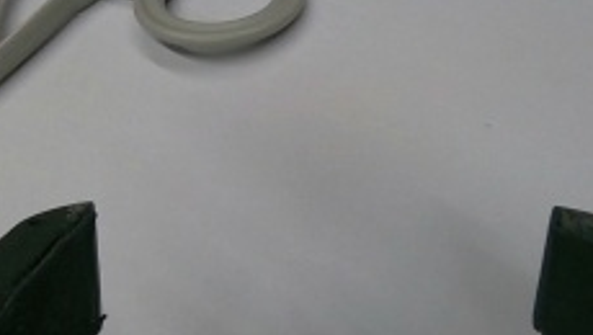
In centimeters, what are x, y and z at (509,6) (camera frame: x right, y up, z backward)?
(7.6, 5.8, -20.9)

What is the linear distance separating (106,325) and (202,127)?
0.234 ft

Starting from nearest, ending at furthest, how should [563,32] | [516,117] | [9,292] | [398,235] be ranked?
[9,292] → [398,235] → [516,117] → [563,32]

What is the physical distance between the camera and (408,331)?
140 millimetres

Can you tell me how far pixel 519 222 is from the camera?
156mm

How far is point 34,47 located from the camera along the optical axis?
21.7 cm

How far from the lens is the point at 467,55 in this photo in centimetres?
19.6

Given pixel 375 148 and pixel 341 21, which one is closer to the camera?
pixel 375 148

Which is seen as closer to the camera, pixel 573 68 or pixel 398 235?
pixel 398 235

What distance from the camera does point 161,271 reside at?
155 millimetres

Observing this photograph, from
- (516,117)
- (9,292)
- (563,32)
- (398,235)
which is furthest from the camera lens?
(563,32)

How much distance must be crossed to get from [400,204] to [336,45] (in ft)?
0.231

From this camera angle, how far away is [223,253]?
0.157 m

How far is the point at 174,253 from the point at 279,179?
0.039 metres

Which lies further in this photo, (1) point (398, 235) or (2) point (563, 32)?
(2) point (563, 32)

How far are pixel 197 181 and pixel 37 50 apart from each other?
0.098 m

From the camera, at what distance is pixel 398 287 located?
14.7cm

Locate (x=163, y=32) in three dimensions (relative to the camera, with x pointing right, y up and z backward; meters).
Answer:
(-0.050, 0.050, -0.209)

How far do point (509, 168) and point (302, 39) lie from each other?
0.086 meters

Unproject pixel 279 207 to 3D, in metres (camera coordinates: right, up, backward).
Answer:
(-0.005, -0.012, -0.165)

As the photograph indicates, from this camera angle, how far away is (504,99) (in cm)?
18.3

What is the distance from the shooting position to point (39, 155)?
18.4cm

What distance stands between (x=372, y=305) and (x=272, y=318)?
2.6 cm
